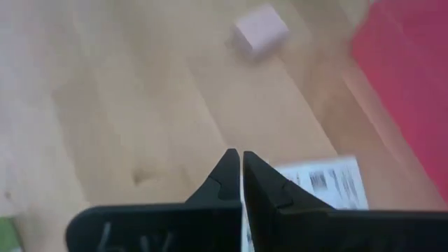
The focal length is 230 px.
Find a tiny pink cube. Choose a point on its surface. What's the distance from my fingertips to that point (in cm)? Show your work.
Where the fingertips would meet: pixel (246, 163), depth ~ 10.9 cm
Tiny pink cube: pixel (262, 31), depth ~ 22.5 cm
Ahead = object depth - fingertip depth = 22.5 - 10.9 = 11.6 cm
Right of the fingertips ~ 2.7 cm
Down from the fingertips ~ -11.1 cm
Total distance = sqrt(ahead**2 + right**2 + down**2) = sqrt(11.6**2 + 2.7**2 + (-11.1)**2) = 16.3 cm
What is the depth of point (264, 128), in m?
0.23
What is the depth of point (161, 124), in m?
0.23
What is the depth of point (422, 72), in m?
0.18
